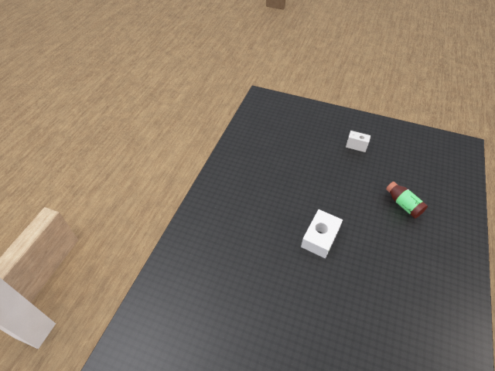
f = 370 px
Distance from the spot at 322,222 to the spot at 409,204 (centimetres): 24.4 centimeters
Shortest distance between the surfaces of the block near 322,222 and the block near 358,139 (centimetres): 29.3 centimeters
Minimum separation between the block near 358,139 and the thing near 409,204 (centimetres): 14.9 centimeters
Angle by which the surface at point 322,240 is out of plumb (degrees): 90°
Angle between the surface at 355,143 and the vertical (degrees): 1°
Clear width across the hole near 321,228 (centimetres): 3.3 centimeters
